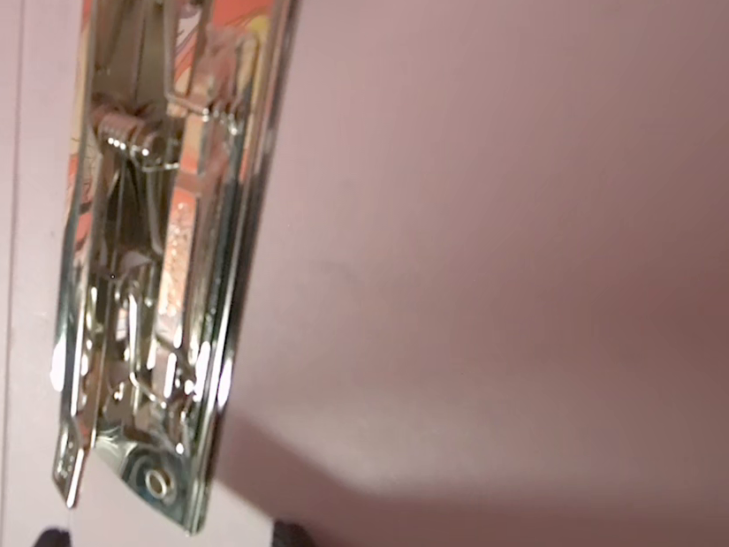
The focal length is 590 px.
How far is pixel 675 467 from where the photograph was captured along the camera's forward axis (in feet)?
0.249

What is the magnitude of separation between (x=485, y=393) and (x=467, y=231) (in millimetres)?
19

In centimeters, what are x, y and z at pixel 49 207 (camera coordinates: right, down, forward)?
(-5.6, -1.1, 9.6)

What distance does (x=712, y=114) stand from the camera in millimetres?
66

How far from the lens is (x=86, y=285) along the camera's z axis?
9.2 centimetres

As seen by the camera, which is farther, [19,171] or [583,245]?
[19,171]

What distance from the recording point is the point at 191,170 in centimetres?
8.5

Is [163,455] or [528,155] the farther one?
[163,455]

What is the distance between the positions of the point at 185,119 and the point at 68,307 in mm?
38

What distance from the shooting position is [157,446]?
104 mm

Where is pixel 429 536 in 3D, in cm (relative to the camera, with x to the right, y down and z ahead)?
(0.7, 3.3, 9.0)

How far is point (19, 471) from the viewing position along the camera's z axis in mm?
125

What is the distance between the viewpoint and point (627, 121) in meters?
0.068

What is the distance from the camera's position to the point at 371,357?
0.289ft

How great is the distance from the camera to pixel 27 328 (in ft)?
0.354

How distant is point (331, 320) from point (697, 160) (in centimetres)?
4.4

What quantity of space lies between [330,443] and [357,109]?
4.6cm

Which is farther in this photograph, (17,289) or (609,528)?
(17,289)

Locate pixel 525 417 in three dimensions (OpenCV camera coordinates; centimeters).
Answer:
(1.7, 1.6, 8.1)

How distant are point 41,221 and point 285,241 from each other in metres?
0.047
